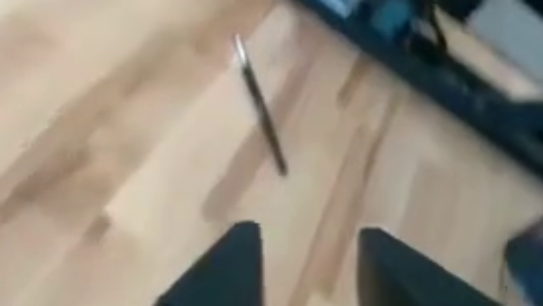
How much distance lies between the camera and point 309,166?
472mm

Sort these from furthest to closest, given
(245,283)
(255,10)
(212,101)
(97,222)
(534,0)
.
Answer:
(534,0)
(255,10)
(212,101)
(97,222)
(245,283)

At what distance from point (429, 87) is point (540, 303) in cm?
21.7

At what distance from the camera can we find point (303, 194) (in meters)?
0.450

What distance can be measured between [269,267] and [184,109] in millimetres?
126

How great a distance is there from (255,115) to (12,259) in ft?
0.698

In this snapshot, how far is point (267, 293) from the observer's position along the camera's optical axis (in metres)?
0.384

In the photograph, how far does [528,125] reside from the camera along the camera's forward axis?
0.594m

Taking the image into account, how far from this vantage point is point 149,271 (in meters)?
0.353

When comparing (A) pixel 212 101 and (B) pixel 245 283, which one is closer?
(B) pixel 245 283

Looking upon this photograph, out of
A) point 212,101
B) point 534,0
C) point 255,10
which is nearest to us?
point 212,101

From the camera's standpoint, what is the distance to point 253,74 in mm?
506

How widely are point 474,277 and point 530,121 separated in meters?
0.184

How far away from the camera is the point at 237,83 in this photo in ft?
1.605

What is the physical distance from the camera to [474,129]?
0.617 m

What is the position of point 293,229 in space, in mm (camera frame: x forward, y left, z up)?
(425, -14, -51)

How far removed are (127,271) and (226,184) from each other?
98 millimetres

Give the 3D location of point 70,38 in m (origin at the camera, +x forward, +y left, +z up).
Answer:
(0.431, 0.137, 0.078)

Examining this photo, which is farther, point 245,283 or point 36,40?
point 36,40

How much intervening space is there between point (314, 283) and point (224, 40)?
21.4cm

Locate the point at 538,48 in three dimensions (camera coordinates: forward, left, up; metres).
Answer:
(0.829, -0.345, 0.136)

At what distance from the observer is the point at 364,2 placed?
0.604 m

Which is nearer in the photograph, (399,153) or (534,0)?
(399,153)
